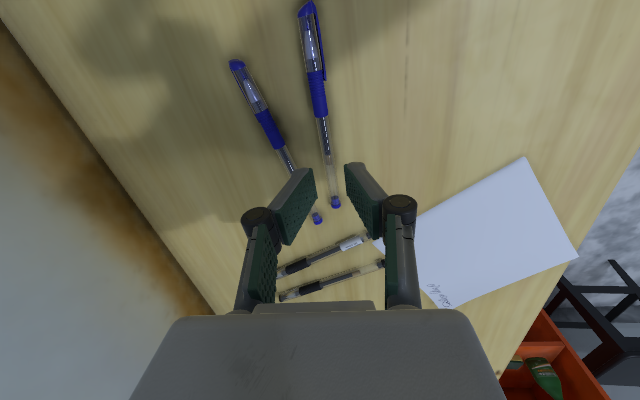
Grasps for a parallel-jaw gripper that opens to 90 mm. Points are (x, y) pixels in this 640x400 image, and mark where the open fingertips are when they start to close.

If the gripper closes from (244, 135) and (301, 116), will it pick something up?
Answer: Yes

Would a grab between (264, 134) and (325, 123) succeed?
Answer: No

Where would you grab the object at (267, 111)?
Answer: [[257, 135], [278, 104]]

